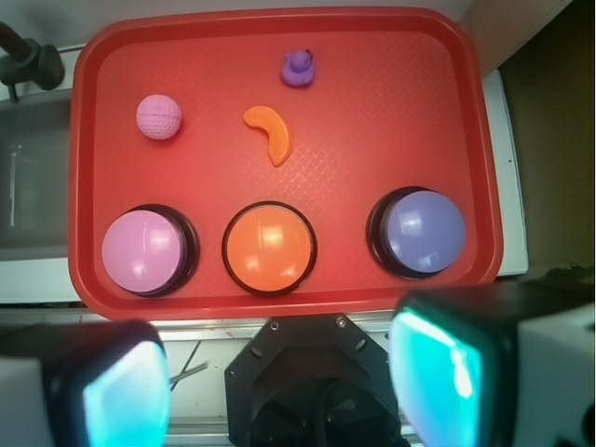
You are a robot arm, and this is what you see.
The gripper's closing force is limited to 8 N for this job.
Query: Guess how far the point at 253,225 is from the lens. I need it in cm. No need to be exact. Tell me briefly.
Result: Approximately 26 cm.
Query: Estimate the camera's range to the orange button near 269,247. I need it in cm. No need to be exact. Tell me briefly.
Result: Estimated at 26 cm.
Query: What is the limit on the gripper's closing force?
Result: 8 N
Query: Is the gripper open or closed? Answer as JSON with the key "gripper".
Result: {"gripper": "open"}
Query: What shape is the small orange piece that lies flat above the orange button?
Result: It is curved like a crescent.
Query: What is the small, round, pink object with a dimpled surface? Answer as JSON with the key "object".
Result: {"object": "ball"}
